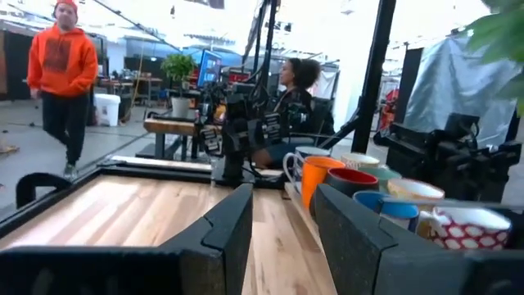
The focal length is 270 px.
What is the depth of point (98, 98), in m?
4.479
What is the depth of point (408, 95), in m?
2.556
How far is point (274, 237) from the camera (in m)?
0.527
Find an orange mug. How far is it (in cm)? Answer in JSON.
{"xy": [309, 181], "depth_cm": 53.5}
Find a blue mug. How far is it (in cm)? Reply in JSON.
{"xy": [401, 213], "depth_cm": 33.5}
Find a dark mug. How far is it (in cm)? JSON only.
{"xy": [350, 185], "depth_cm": 42.5}
